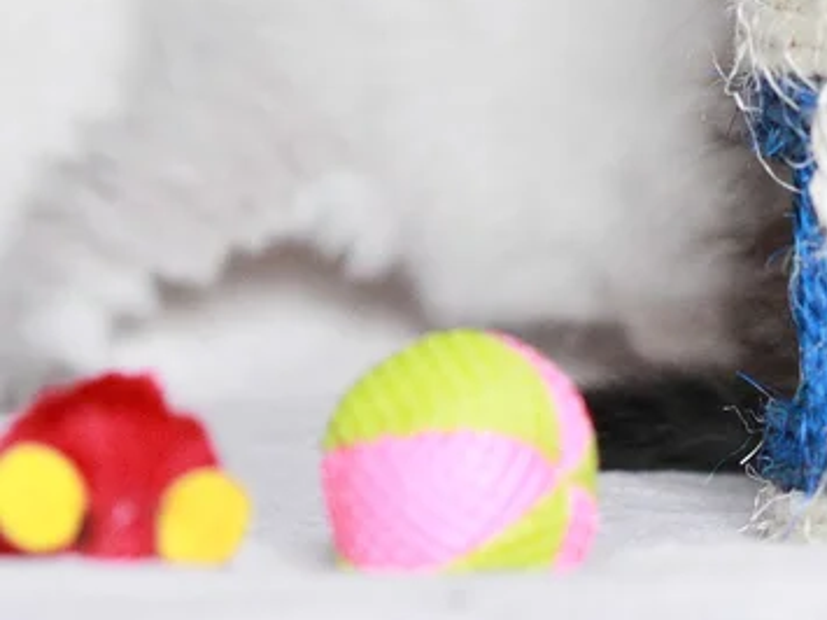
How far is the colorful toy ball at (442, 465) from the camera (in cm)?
62.9
